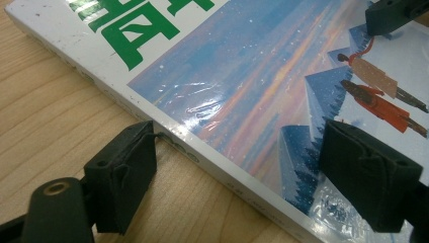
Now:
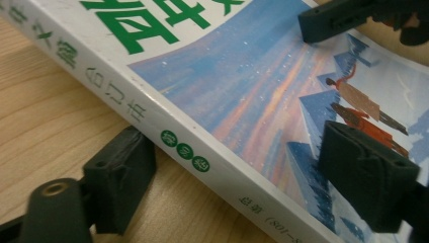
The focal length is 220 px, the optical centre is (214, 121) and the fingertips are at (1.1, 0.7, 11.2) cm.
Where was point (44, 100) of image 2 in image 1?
[57, 78]
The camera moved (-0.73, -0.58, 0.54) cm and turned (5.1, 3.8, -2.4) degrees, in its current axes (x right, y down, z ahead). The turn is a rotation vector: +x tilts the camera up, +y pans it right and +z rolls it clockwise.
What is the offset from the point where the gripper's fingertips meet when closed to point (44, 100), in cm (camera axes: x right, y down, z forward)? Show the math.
In image 1: (57, 78)
Lens distortion: small
Without the rotation = (57, 78) rotated by (-5.1, -3.8, 2.4) degrees = (38, 89)
Disparity in y = 89 - 100 = -11 px
Pixels from centre = 89 - 121 = -32 px
Depth = (focal length * move down - pixels from centre * move ahead) / disparity = (220 * (-0.58) - (-32) * 0.54) / (-11) = (-127.6 - (-17.28)) / (-11) = -110.32 / (-11) = 10.0 cm
Right of the camera = (x - centre x) * depth / focal length = (44 - 214) * 10.0 / 220 = -7.7 cm
Down from the camera = (y - centre y) * depth / focal length = (100 - 121) * 10.0 / 220 = -1.0 cm
From the fingertips = (right, down, depth) - fingertips = (-7.7, -1.0, 10.0) - (1.1, 0.7, 11.2) = (-8.8, -1.7, -1.2) cm
Would the fingertips close on that exact spot? no
